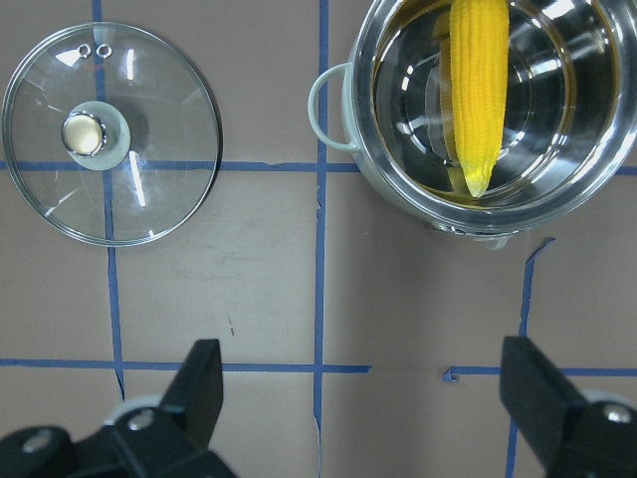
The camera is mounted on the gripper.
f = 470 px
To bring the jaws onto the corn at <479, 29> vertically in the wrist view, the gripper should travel 16.3cm up.
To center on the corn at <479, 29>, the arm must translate right.
